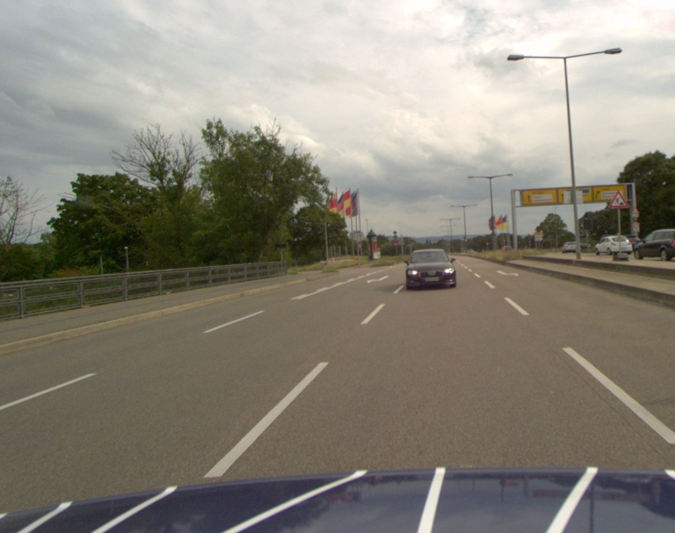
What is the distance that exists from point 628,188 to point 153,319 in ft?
180

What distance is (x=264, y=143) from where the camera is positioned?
1153 inches

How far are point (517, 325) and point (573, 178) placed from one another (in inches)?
577

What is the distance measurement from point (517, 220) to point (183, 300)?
3428 cm

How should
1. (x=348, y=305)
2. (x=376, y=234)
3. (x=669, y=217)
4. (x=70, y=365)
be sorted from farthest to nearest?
1. (x=376, y=234)
2. (x=669, y=217)
3. (x=348, y=305)
4. (x=70, y=365)

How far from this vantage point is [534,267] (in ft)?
76.1

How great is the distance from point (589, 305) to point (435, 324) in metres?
4.21

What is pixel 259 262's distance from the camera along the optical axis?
104ft

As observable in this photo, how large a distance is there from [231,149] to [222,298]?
16925 mm

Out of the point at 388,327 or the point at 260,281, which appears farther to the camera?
the point at 260,281

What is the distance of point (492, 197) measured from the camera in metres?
53.1

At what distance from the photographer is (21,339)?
1167 cm

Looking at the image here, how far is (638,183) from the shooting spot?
46062 mm

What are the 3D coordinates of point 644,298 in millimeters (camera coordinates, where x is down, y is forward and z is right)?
(812, 9535, 7421)

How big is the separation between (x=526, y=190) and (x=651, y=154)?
63.3 ft

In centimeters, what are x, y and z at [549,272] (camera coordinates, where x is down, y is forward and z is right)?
(31, 1906, 980)

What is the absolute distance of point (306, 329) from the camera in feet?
33.0

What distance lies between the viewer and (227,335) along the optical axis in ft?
34.1

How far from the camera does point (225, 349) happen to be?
8867mm

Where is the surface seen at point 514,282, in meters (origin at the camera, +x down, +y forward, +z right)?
(0.67, 17.04, 7.18)

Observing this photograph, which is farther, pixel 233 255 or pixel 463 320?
pixel 233 255

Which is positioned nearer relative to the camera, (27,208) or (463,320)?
(463,320)

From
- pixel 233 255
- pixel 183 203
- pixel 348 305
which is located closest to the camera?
pixel 348 305
